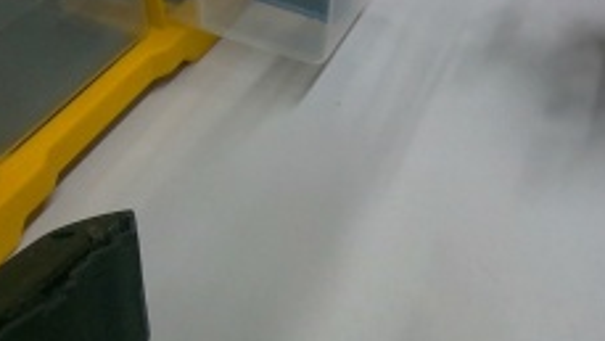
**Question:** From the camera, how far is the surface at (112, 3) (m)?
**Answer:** 0.284 m

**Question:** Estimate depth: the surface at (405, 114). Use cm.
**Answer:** 31.3 cm

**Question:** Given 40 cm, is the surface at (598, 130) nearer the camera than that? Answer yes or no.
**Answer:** yes

